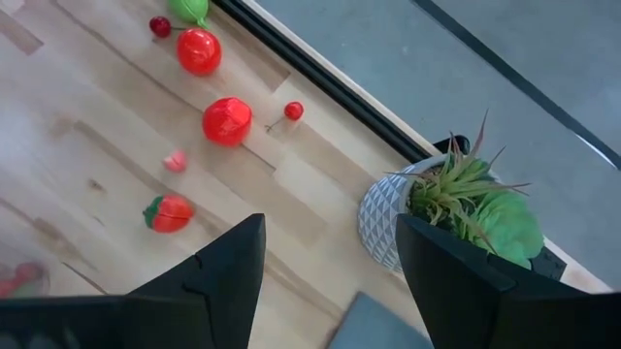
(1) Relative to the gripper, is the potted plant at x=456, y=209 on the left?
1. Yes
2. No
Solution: 2
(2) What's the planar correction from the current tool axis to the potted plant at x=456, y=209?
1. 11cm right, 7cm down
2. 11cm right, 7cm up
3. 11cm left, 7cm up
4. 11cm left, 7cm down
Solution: 1
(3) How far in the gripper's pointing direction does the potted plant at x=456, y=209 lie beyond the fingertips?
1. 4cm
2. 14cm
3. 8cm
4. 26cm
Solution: 2
